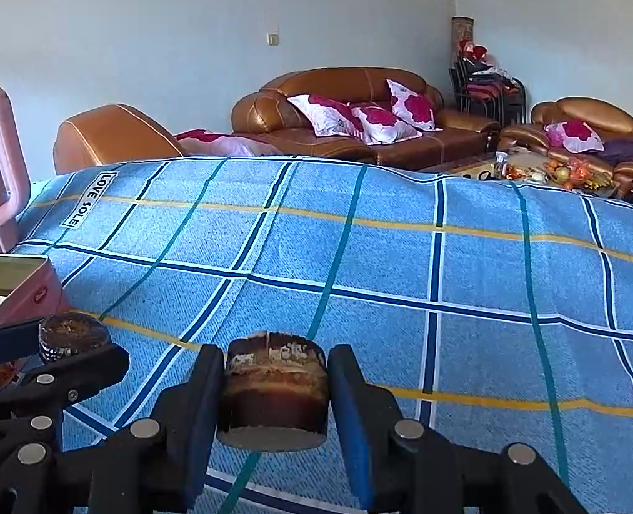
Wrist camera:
depth from camera for the point at <271, 265>
Reply in plain English. Answer: That's 0.301 meters.
What distance separates the point at <12, 427> from the camera? Reply in plain English. Answer: It's 0.077 meters away.
What's the extra depth of the point at <345, 24> beyond the point at <119, 321>? Reply in plain English. Answer: Depth difference is 2.515 meters.
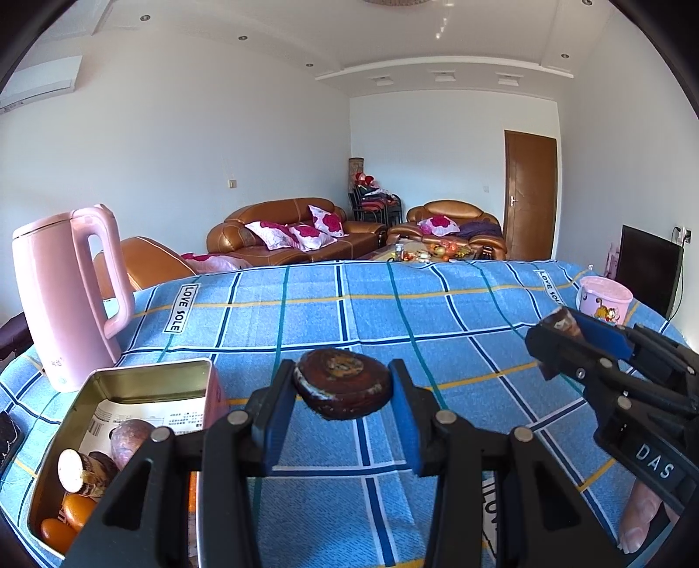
depth from camera for the point at <449, 216>
Reply in plain English. Answer: That's 3.373 meters.
What distance separates the point at <304, 85> from the camera? Reply in plain English. Answer: It's 2.841 meters away.
